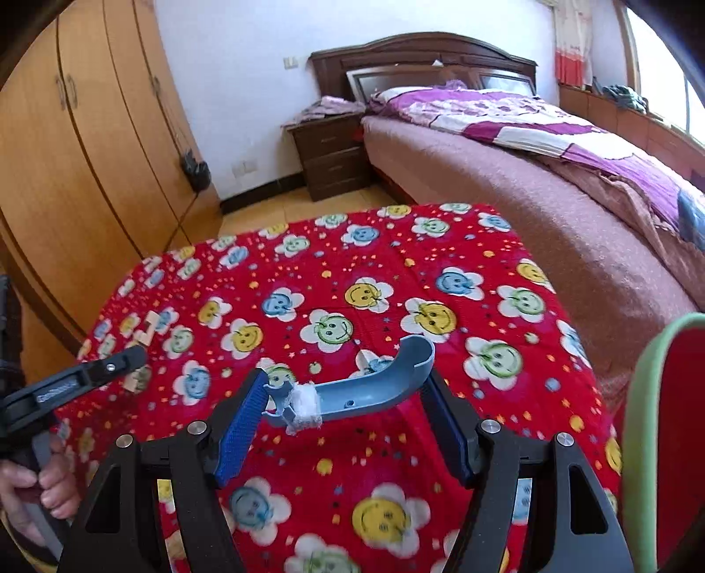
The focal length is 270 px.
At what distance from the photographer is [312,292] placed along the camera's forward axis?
9.01 inches

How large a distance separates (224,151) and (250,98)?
416 mm

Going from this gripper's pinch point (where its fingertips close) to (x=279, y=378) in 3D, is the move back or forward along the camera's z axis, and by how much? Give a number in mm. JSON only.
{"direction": "forward", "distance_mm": 47}

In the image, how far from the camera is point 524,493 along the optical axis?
0.090 m

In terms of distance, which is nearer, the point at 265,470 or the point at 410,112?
the point at 265,470

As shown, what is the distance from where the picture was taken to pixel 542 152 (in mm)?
561

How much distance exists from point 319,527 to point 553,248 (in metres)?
0.615

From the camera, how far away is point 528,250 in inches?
20.89

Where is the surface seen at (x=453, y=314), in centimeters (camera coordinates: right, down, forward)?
(7.5, 0.9, 18.2)

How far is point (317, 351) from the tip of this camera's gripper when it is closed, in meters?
0.061

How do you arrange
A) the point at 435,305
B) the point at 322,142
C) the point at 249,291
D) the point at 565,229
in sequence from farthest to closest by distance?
the point at 322,142, the point at 565,229, the point at 249,291, the point at 435,305

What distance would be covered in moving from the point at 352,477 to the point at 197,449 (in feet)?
0.295

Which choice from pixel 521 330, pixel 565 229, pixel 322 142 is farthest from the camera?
pixel 322 142

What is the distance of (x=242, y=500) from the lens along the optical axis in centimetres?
11.7

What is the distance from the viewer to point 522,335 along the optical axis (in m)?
0.154

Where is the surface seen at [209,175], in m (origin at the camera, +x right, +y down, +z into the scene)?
(-0.806, -0.745, 1.333)

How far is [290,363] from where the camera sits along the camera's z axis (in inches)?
7.21

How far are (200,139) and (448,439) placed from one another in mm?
2035

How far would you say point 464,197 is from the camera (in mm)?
725

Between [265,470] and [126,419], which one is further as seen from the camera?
[126,419]

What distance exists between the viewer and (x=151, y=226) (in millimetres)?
815

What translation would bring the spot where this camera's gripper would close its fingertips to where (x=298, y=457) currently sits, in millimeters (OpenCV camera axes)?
(-29, 51, 5)

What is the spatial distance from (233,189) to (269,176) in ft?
0.933

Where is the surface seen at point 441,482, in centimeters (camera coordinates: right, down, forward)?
(4.8, 9.1, 10.9)

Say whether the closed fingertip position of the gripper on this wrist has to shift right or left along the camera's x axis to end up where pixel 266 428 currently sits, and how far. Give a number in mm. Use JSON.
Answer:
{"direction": "left", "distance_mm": 51}

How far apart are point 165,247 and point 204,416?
1.015 m

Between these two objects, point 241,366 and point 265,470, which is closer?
point 265,470
